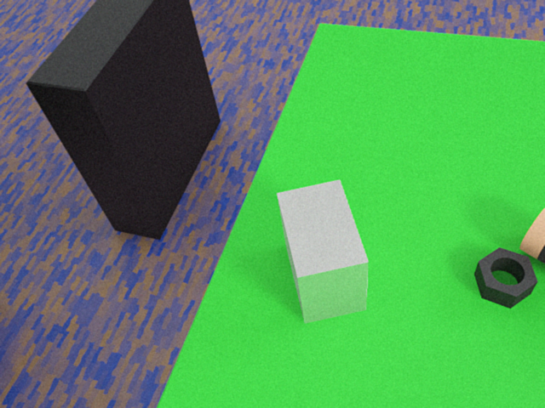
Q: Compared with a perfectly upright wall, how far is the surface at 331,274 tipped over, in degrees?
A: 1
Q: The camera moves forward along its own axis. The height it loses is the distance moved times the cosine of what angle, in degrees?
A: 38
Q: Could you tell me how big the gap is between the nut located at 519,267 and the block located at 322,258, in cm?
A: 9.1
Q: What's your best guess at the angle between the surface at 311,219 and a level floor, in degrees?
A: 0
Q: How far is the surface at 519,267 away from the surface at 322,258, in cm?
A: 16.4
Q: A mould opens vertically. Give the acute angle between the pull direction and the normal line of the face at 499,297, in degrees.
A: 90
